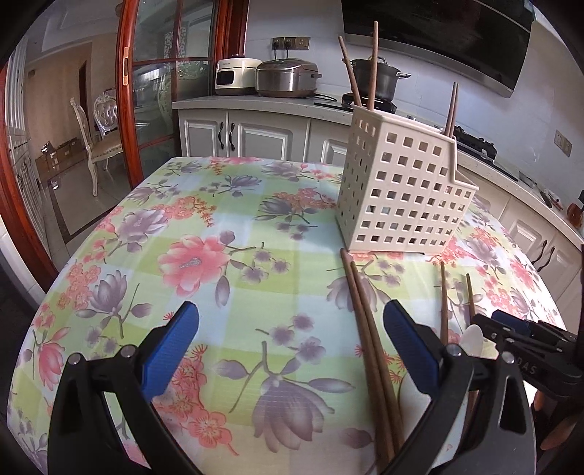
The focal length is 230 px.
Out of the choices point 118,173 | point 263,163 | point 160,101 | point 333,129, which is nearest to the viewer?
point 263,163

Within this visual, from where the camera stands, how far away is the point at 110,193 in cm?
174.6

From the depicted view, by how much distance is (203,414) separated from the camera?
109 mm

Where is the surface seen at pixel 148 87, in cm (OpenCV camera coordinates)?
(-79.6, -85.6, 84.7)

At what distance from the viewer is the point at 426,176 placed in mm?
181

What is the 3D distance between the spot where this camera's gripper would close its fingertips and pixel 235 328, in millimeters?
66

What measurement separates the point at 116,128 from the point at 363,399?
355.0 centimetres

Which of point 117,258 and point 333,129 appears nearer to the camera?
point 117,258

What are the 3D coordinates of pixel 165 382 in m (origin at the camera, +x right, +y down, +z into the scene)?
(-0.051, 0.057, 0.068)

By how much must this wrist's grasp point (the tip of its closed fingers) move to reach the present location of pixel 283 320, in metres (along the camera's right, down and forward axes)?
(-0.006, 0.030, 0.046)

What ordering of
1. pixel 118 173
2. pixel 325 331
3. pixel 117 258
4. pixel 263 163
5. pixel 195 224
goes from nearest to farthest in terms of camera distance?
1. pixel 325 331
2. pixel 117 258
3. pixel 195 224
4. pixel 263 163
5. pixel 118 173

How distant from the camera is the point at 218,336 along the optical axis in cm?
15.8

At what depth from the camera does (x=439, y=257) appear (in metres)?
0.26

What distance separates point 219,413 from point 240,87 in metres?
1.26

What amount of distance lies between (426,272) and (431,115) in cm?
111.9

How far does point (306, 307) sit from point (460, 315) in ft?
0.56

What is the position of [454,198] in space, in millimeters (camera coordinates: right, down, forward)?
(180, -46, 196)

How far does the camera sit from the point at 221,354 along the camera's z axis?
0.480 feet

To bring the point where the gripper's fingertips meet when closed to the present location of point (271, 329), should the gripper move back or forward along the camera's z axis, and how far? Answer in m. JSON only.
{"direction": "forward", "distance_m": 0.038}

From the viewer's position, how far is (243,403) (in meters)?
0.12

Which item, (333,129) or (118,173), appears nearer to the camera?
(333,129)

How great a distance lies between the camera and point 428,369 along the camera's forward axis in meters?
0.06

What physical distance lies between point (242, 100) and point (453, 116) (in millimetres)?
783

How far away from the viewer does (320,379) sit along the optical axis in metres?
0.14

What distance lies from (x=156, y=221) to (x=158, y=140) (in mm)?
1210

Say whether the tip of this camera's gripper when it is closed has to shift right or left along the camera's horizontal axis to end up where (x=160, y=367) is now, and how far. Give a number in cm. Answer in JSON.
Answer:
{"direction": "left", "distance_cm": 5.1}

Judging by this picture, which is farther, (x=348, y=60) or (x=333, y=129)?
(x=333, y=129)
